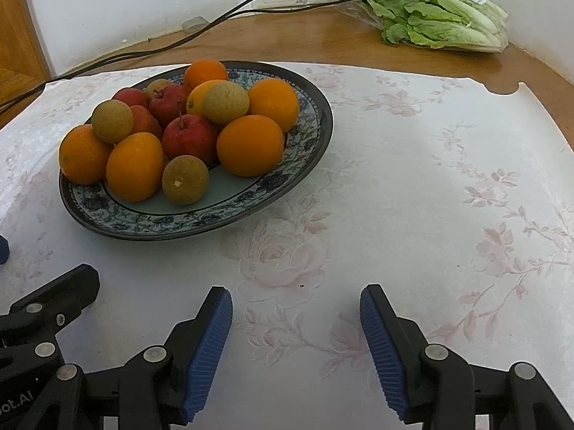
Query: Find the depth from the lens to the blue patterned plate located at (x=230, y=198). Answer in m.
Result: 0.154
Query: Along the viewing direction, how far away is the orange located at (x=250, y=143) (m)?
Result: 0.145
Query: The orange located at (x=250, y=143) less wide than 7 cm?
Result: yes
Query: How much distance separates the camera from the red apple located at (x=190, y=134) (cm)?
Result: 15.1
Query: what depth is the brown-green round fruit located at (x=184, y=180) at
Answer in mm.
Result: 141
